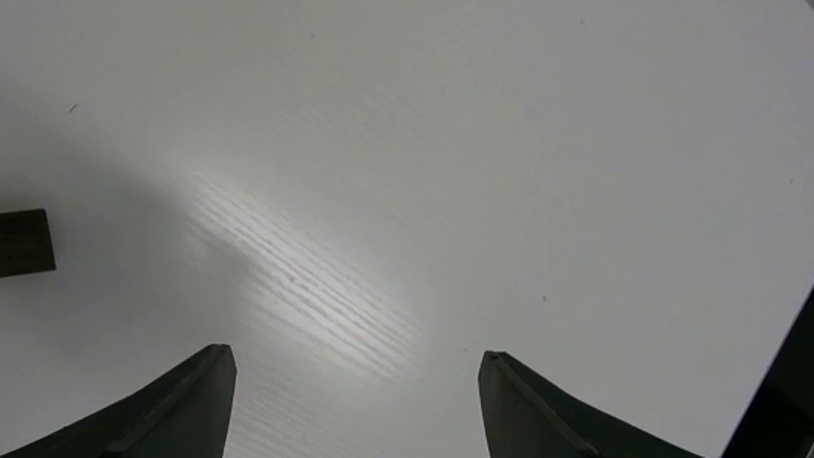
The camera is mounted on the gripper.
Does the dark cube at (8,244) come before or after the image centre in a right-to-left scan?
after
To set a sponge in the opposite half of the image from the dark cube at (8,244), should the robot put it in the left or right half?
right
